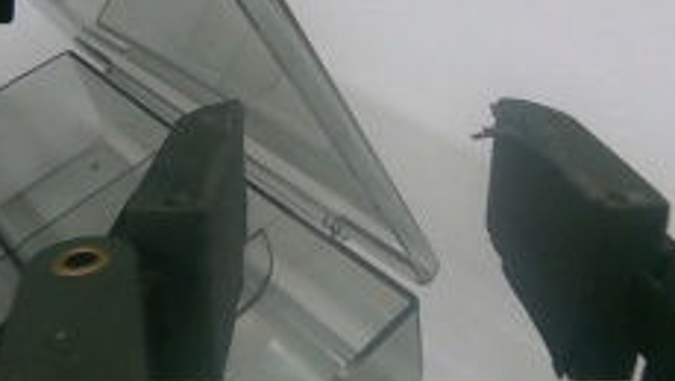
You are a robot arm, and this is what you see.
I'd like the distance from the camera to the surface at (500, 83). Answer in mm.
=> 266 millimeters.
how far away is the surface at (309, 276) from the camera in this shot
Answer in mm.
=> 210 millimeters.
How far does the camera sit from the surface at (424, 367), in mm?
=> 184 millimeters.
